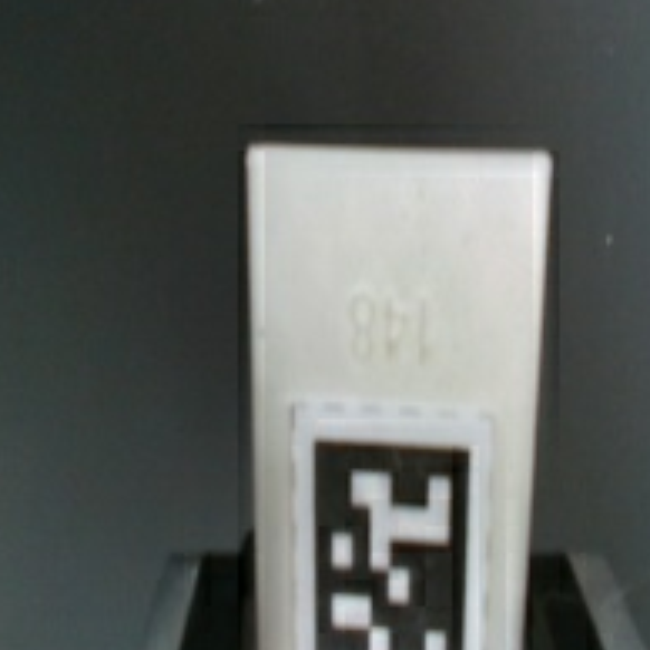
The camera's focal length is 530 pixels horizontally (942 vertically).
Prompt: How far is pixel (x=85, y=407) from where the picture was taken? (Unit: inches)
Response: roughly 5.2 inches

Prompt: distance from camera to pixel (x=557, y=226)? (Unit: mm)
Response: roughly 123 millimetres

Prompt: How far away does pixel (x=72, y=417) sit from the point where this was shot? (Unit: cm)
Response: roughly 13.3 centimetres

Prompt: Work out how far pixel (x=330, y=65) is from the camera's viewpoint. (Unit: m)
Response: roughly 0.118 metres

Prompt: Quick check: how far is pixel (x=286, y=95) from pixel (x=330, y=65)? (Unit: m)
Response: roughly 0.011 metres

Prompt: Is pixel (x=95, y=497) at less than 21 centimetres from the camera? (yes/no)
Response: yes

